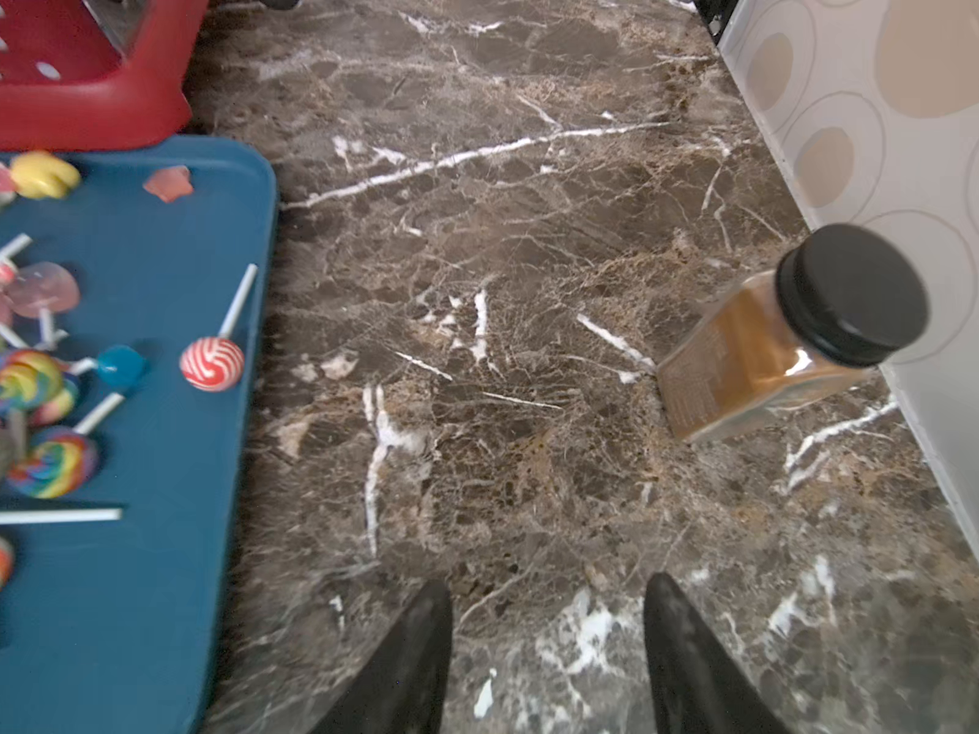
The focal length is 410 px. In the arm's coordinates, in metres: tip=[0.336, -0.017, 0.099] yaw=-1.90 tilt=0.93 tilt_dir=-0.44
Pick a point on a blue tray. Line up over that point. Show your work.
Blue tray: pixel (101, 618)
Spot straight below the gripper: (516, 590)
Gap right in the image ≈ -0.146 m
Gap up in the image ≈ -0.009 m
Image right, in the arm's axes = (cos(yaw), sin(yaw)) = (cos(-1.90), sin(-1.90)) = (-0.323, -0.946)
Image up, in the arm's axes = (-sin(yaw), cos(yaw)) = (0.946, -0.323)
Move = gap right * image right + gap up * image up = -0.146 * (-0.323, -0.946) + (-0.009) * (0.946, -0.323) = (0.039, 0.141) m
Goal = tip + move = (0.336, -0.017) + (0.039, 0.141) = (0.375, 0.124) m
Distance to move = sqrt(0.039^2 + 0.141^2) = 0.146 m
Already lined up (within 0.02 m)? 0.146 >= 0.02, so no
